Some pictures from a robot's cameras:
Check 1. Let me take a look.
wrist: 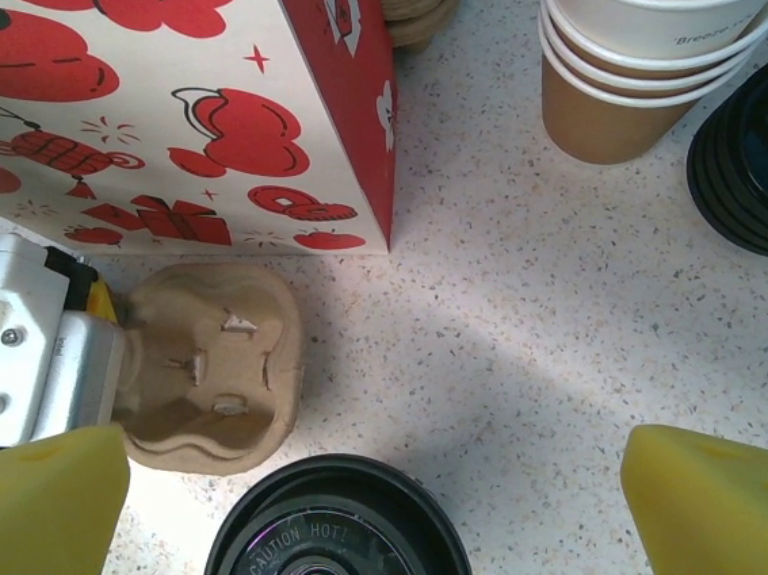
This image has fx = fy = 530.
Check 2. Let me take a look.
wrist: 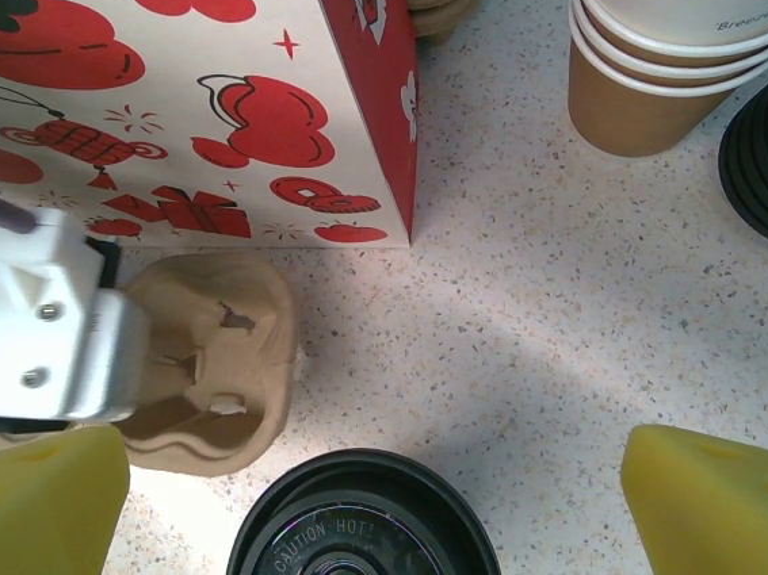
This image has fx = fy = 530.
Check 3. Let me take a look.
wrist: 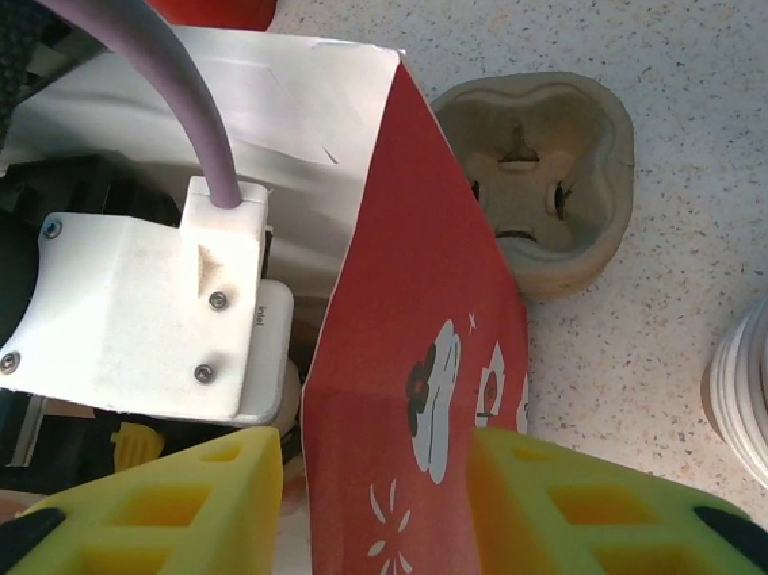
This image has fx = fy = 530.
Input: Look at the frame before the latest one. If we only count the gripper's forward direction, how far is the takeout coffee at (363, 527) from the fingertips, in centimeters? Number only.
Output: 3.6
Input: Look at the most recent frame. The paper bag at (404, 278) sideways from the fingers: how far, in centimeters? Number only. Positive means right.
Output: 0.6
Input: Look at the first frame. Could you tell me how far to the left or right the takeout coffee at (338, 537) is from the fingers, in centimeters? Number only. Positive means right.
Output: -1.0
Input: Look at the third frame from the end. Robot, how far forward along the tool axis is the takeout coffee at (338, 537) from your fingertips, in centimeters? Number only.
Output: 3.7
